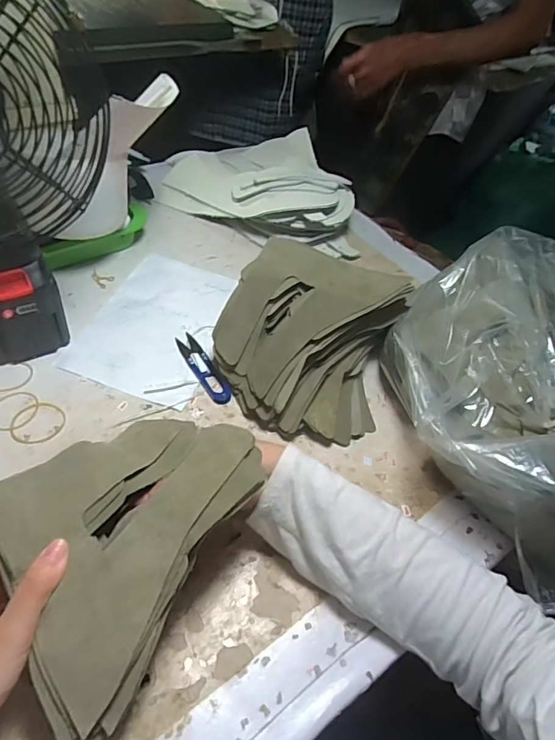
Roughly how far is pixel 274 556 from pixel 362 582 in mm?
80

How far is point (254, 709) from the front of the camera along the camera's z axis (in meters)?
0.33

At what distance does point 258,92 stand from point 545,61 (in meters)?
1.28

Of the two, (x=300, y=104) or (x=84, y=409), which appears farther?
(x=300, y=104)

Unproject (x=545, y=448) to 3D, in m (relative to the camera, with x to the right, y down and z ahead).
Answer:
(0.208, 0.061, 0.377)

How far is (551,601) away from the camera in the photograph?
16.21 inches

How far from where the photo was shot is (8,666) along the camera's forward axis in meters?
0.27

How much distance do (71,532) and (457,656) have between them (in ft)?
0.90

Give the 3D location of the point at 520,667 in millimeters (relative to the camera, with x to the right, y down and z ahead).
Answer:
(158, 194, 316)

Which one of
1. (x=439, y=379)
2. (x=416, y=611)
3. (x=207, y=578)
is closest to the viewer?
(x=416, y=611)

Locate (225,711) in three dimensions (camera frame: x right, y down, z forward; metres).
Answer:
(-0.035, 0.230, 0.328)

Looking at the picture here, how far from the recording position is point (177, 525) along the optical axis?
299 mm

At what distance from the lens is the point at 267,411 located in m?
0.46

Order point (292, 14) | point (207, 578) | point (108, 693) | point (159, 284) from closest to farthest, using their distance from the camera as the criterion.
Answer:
point (108, 693), point (207, 578), point (159, 284), point (292, 14)

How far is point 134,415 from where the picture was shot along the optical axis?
47.2 centimetres

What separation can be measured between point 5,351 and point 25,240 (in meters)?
0.11

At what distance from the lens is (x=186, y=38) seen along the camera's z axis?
82.2 centimetres

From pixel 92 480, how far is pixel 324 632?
0.678ft

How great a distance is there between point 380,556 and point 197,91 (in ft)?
4.06

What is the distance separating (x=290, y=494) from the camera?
363mm

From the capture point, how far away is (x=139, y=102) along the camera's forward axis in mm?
496

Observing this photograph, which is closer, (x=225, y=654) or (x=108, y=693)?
(x=108, y=693)

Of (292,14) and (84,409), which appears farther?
(292,14)
